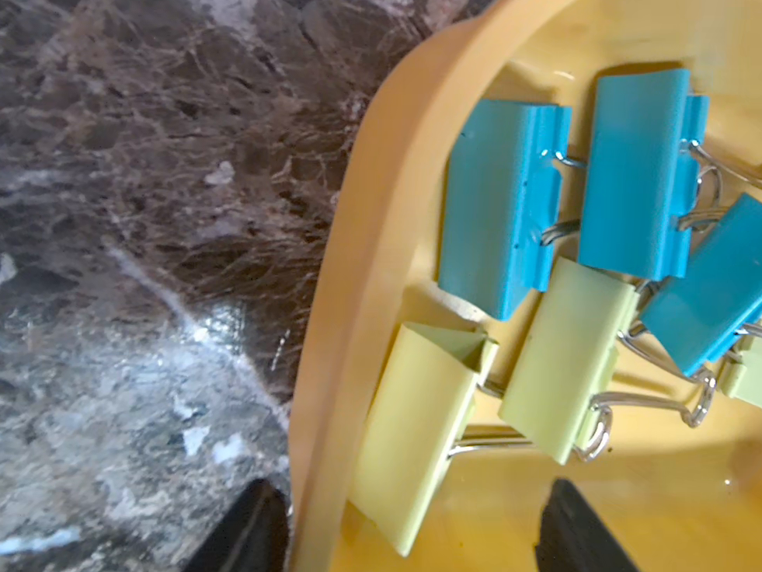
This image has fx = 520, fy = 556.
**If the photo is cropped starting at the upper edge, would the blue clip at 497,252 be removed before the teal clip at 647,109?**
No.

**To crop away whatever lies beyond the teal clip at 647,109, on the side opposite the blue clip at 497,252, which edge of the image would you trim, left or right?**
Right.

**In top-left-origin pixel coordinates, is the y of the blue clip at 497,252 minus the y of the teal clip at 647,109 negative or positive?**
Positive.

**If a laser pointer held at the teal clip at 647,109 put its dot on the blue clip at 497,252, in which direction across the image was it shining, left or right?**
Left.

